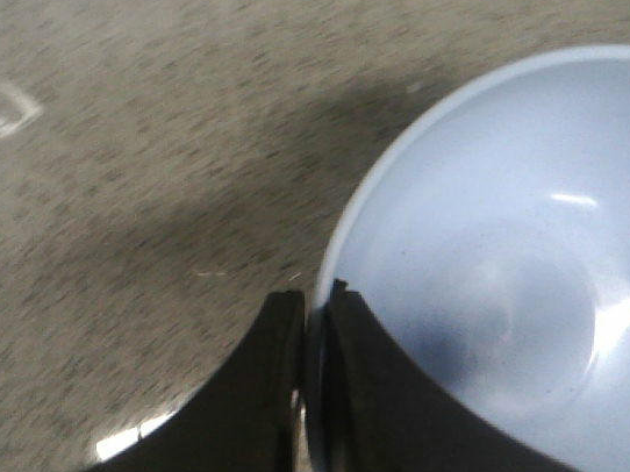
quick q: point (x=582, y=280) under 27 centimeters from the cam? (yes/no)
yes
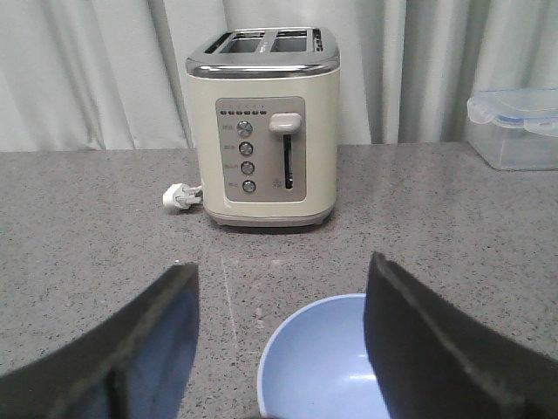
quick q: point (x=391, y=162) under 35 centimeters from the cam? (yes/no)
no
